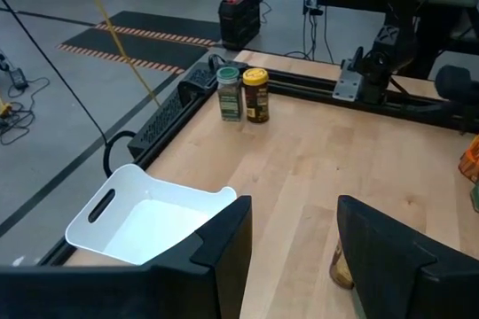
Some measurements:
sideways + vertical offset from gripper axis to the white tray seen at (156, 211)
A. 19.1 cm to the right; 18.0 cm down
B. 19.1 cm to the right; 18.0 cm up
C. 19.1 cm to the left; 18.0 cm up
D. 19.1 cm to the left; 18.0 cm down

D

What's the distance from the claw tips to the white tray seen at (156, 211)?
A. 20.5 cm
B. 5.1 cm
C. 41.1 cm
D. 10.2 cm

C

